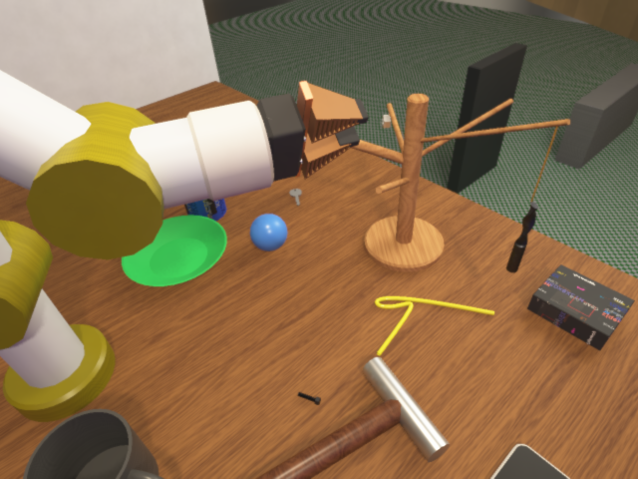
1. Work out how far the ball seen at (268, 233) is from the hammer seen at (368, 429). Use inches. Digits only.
11.9
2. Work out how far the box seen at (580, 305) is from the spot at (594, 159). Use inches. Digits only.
85.2
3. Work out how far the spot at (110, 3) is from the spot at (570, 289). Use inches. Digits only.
41.8
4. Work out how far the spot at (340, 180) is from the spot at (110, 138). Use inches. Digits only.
20.8
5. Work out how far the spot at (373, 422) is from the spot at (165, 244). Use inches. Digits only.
16.8
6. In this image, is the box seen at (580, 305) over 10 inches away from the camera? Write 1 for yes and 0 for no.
1
